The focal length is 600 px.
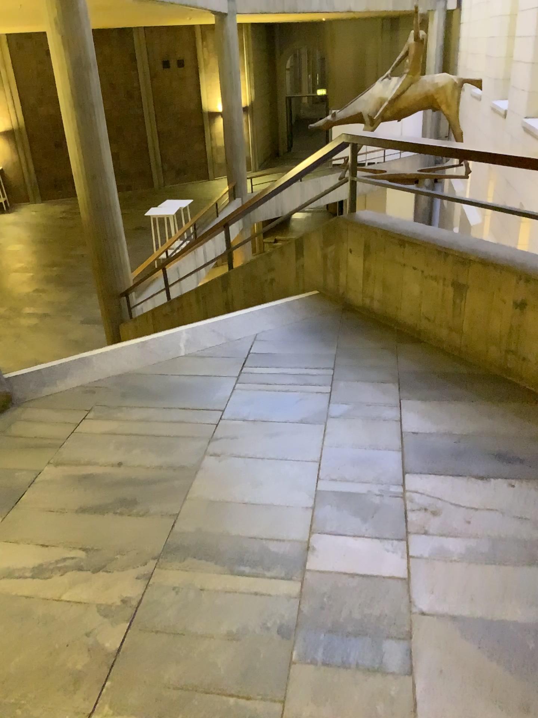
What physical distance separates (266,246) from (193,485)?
2.55 m

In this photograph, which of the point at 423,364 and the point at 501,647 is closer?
the point at 501,647

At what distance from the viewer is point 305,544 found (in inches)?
73.7

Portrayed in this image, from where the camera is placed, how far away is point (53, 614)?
5.53 feet

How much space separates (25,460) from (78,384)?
1.95ft

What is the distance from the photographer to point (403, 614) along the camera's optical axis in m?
1.62

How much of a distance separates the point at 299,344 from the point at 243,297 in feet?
5.48

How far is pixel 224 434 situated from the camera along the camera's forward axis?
7.99ft

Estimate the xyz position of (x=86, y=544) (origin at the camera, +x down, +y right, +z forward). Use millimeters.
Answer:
(621, -583, 1920)

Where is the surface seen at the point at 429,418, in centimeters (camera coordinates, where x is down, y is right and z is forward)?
(27, 66, 245)

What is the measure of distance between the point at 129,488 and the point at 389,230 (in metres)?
1.92

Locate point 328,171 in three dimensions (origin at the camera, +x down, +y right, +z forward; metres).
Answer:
(-1.12, 0.37, 3.72)

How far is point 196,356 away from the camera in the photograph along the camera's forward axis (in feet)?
10.2

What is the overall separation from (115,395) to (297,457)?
0.98 metres

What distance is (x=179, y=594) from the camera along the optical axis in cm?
172

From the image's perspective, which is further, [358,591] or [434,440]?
[434,440]

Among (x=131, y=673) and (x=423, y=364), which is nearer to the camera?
(x=131, y=673)

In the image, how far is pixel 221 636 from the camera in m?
1.59

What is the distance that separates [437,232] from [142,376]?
5.32 ft

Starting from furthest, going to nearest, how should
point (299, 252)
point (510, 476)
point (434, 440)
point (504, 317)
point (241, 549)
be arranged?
1. point (299, 252)
2. point (504, 317)
3. point (434, 440)
4. point (510, 476)
5. point (241, 549)

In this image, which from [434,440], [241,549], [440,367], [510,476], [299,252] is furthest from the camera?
[299,252]

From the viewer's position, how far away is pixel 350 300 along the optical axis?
3551 mm

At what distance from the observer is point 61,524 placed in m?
2.01
